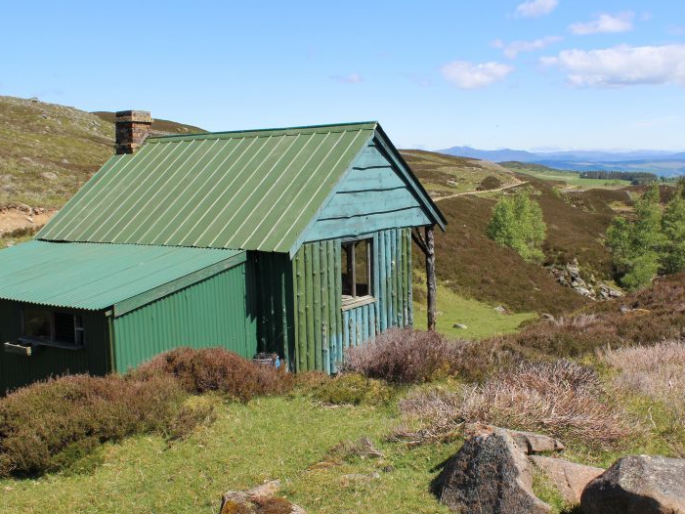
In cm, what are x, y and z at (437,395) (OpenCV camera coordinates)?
(152, 222, 1138)

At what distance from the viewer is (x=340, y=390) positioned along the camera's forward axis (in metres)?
13.0

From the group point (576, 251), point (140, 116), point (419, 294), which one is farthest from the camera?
point (576, 251)

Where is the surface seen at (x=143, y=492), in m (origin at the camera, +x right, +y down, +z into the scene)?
(-2.65, 3.14, 9.59)

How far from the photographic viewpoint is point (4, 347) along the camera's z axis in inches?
570

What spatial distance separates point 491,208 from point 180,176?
176 feet

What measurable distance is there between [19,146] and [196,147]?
143 ft

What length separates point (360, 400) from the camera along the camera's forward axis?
41.6ft

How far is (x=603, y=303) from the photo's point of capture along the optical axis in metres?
26.8

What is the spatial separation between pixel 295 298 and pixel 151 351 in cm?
335

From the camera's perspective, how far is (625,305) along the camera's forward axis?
24589mm

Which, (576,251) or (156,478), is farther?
(576,251)

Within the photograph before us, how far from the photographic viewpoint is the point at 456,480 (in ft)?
24.9

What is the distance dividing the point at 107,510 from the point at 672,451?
281 inches

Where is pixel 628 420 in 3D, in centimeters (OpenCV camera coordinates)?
(386, 221, 945)

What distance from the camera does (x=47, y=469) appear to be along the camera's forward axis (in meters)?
10.3

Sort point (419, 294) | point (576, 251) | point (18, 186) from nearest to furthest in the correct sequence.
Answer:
point (419, 294) < point (18, 186) < point (576, 251)

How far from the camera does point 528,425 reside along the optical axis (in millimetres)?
9221

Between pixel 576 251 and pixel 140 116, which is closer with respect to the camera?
pixel 140 116

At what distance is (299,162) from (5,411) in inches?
348

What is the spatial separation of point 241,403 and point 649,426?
679 centimetres

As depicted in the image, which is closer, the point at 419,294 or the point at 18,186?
the point at 419,294

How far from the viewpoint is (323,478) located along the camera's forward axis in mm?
8706
